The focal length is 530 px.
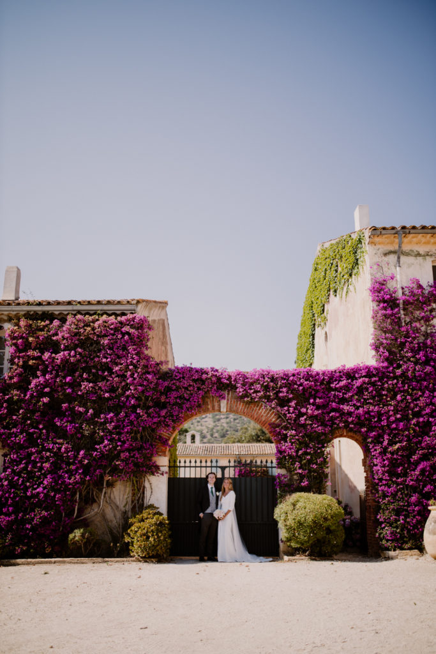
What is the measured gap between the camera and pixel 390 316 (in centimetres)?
1405

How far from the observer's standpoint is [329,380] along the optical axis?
13430mm

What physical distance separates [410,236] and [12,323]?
11158 mm

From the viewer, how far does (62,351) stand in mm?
13477

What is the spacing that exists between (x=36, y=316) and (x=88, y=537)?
593 centimetres

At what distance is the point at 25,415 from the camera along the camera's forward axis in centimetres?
1295

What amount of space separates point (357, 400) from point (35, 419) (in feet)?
26.2

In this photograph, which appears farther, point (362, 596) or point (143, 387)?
point (143, 387)

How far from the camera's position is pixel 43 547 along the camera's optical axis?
12.1 metres

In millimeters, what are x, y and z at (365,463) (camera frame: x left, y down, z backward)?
(-3682, 3419, -13211)

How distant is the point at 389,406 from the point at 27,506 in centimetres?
906

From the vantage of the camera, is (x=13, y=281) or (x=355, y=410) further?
(x=13, y=281)

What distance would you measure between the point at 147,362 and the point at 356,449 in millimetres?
6652

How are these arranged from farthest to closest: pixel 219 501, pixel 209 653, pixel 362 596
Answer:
pixel 219 501, pixel 362 596, pixel 209 653

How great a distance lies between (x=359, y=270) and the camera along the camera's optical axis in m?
15.6

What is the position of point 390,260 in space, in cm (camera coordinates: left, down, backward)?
(-479, -184, -1471)

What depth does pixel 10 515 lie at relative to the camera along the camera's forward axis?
1224 cm

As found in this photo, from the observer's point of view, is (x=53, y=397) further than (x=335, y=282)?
No

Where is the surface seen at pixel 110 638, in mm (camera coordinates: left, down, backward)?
(1184, 3437, -5844)

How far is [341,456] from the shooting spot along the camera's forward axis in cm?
1723

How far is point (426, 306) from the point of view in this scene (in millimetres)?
14094

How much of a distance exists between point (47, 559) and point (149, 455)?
313 cm

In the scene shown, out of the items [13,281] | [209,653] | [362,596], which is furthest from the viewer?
[13,281]
